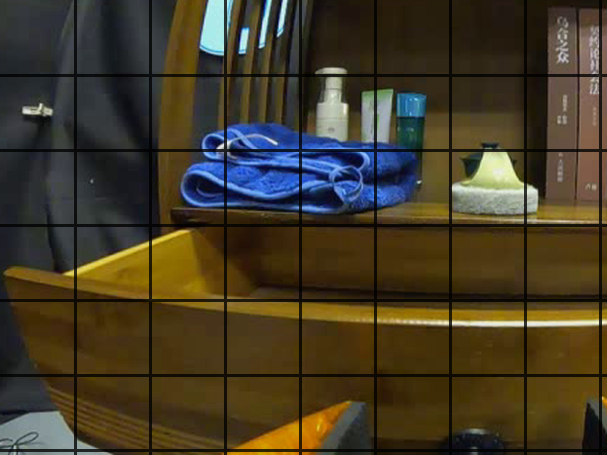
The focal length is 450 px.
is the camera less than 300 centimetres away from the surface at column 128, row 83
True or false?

true

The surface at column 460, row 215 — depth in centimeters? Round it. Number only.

32

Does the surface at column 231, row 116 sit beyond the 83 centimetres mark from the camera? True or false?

false

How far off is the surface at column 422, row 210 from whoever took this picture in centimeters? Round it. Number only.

37

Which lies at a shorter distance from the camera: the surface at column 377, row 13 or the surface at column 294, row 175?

surface at column 294, row 175

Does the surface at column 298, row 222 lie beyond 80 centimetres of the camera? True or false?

false

